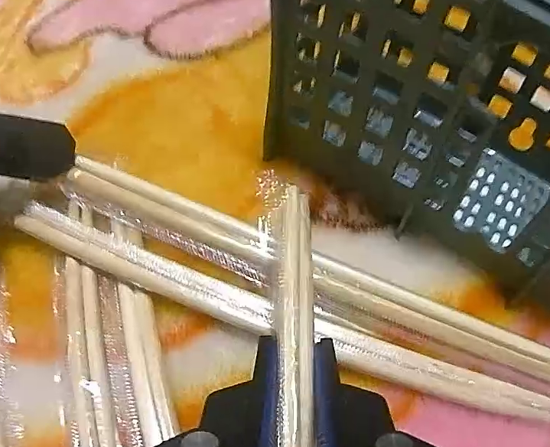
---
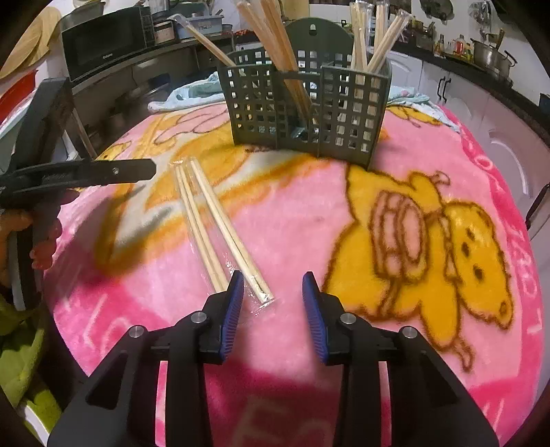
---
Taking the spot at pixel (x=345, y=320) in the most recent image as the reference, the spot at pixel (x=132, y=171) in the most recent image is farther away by 0.066 meters.
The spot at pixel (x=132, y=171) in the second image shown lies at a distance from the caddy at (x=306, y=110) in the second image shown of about 0.175 meters.
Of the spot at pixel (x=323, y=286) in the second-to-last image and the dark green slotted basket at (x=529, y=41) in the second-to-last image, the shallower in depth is the dark green slotted basket at (x=529, y=41) in the second-to-last image.
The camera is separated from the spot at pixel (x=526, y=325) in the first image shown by 0.146 meters.
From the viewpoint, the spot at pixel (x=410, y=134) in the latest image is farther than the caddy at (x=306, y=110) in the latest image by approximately 0.069 meters.
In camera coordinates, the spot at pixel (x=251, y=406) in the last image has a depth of 0.087 meters.
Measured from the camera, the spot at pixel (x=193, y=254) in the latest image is 0.157 meters away.
